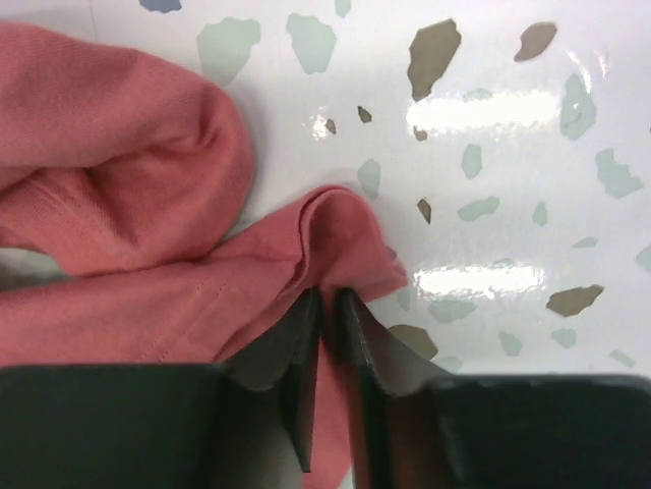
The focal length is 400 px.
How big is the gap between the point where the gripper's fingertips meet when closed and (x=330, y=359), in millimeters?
23

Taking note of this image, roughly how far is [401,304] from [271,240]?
2.13 inches

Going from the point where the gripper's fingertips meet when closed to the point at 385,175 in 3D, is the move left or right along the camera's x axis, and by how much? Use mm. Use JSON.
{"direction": "right", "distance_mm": 19}

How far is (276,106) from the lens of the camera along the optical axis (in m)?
0.14

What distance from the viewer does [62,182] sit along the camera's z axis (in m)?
0.13

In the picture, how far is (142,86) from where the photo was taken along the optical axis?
0.12m

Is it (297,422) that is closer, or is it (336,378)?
(297,422)

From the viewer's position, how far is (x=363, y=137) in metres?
0.14

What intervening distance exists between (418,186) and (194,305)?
89mm

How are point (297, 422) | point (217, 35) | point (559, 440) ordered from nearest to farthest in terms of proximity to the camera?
1. point (559, 440)
2. point (297, 422)
3. point (217, 35)

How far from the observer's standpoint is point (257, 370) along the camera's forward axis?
75 millimetres

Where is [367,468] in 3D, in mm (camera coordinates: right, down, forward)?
(6, 38, 69)

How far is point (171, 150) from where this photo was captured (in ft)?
0.43

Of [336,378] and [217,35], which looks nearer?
[217,35]

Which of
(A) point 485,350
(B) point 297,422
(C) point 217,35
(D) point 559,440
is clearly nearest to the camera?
(D) point 559,440

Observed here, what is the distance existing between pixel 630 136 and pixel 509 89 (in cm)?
4.3

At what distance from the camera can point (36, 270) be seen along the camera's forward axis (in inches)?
6.18

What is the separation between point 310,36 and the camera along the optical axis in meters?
0.13

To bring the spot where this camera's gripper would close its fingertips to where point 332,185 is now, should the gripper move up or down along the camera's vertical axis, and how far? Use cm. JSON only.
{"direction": "up", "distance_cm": 4.0}

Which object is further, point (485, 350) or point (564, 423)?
point (485, 350)

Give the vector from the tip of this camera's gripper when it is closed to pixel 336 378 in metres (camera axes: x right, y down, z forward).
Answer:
(0.002, 0.031, 0.005)

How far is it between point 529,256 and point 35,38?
16.3 centimetres

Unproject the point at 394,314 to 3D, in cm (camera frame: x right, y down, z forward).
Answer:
(2.3, 2.4, 15.2)

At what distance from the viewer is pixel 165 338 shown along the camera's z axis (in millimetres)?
147

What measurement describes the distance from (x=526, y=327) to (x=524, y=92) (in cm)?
8.4

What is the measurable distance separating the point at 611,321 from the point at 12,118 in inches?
7.95

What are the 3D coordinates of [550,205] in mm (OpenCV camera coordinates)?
(75, -16, 137)
